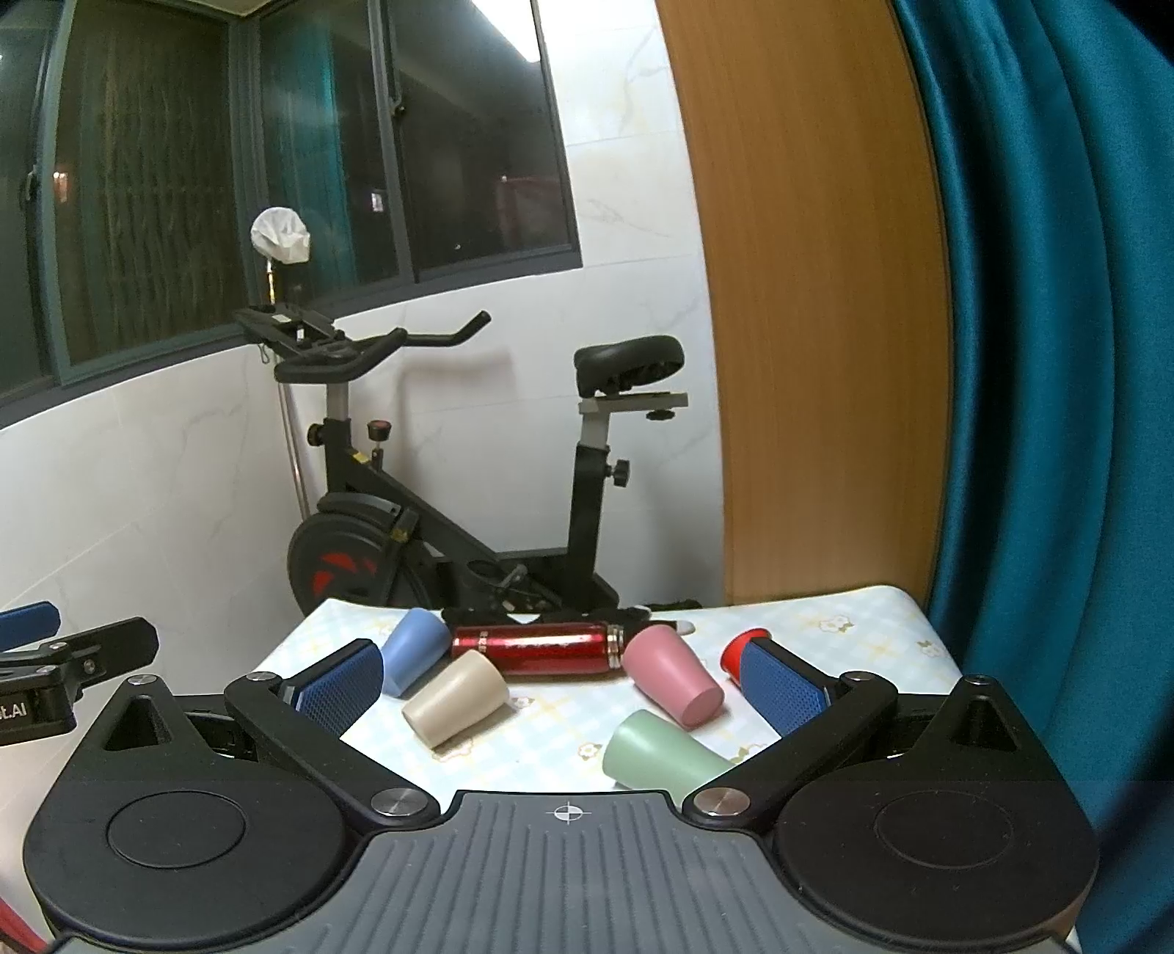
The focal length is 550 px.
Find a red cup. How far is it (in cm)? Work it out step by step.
Location: (666, 671)
Endpoints: (648, 696), (696, 657)
Size in the image = sqrt((696 - 648)^2 + (696 - 657)^2) = 62 px
Actual size: about 6.2 cm
Depth = focal length * actual size / size in the image = 550 * 6.2 / 62 = 55.0 cm
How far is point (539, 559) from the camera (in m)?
1.135
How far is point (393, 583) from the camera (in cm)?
119.0
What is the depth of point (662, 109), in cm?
94.9
